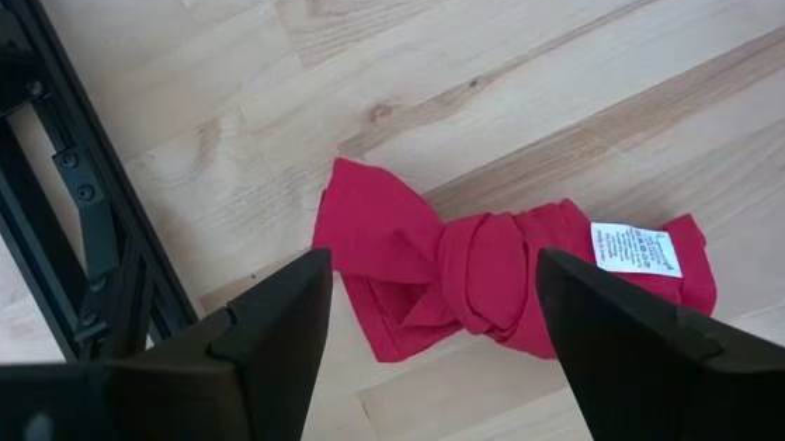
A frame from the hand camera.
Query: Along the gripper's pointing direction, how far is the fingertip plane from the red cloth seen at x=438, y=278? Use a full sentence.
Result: The fingertips would draw level with the red cloth seen at x=438, y=278 after a forward move of 4.1in.
